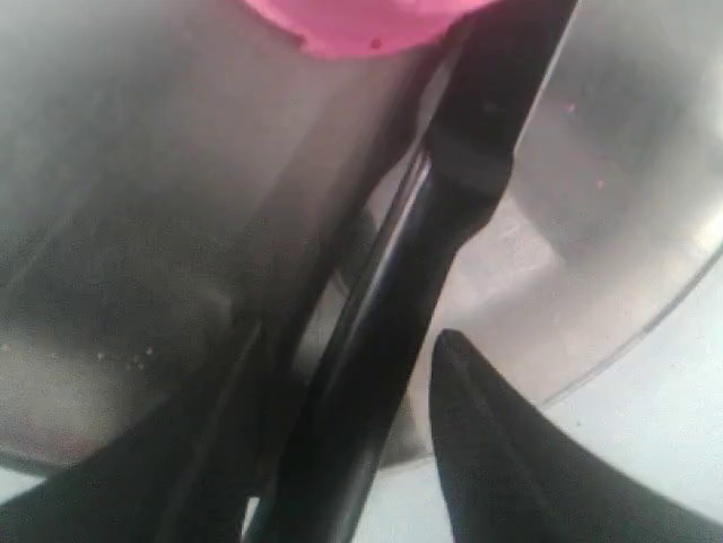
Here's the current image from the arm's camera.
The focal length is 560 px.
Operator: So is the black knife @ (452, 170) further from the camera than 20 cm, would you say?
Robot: no
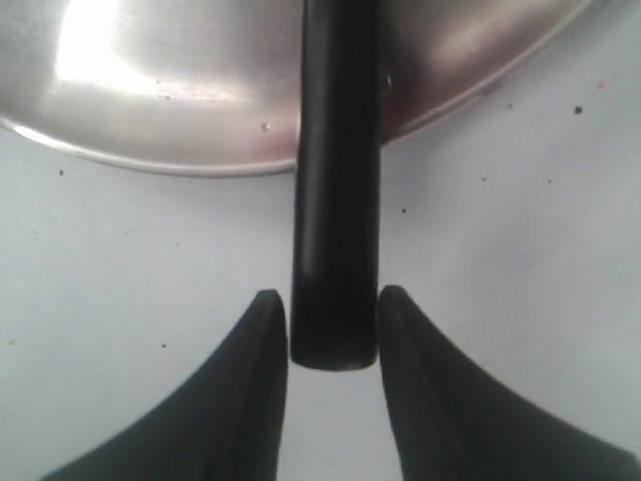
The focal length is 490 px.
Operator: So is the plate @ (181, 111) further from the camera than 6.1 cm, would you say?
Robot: yes
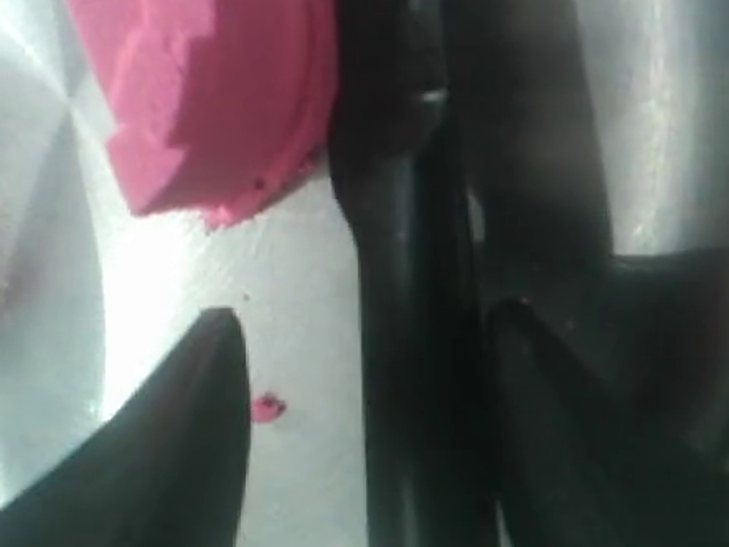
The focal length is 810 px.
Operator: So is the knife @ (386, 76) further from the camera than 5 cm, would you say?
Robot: yes
